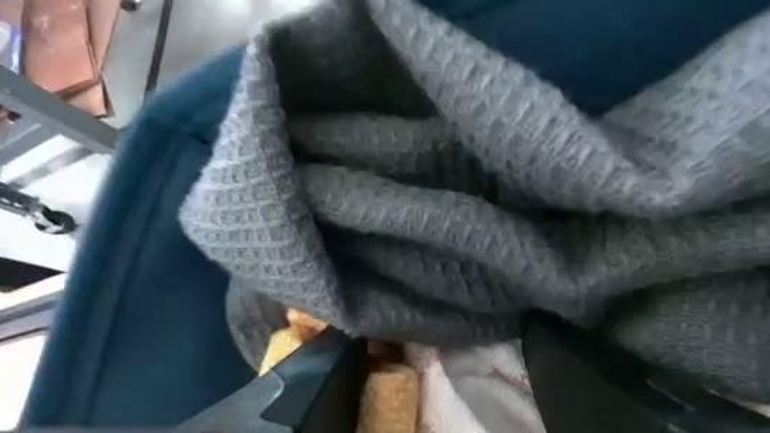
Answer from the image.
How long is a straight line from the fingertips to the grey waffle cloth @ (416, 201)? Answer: The fingertips are 1.7 inches from the grey waffle cloth @ (416, 201).
